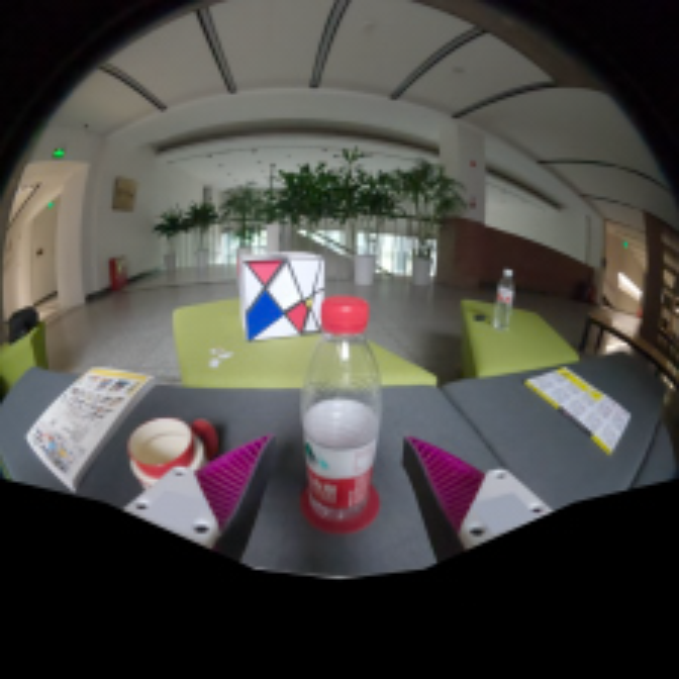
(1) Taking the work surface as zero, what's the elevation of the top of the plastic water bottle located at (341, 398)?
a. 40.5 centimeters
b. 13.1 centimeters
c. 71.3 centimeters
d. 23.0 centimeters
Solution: d
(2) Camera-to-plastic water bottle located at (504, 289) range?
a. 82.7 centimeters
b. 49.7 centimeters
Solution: a
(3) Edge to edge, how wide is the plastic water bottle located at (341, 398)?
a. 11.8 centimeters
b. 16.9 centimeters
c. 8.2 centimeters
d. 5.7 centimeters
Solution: d
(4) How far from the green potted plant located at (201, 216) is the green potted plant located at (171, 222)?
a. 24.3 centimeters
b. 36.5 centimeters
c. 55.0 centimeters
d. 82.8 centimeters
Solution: d
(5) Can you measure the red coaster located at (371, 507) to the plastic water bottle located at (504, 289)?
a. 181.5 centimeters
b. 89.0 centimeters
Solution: b
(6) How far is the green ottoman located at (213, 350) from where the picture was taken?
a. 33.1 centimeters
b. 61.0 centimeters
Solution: b
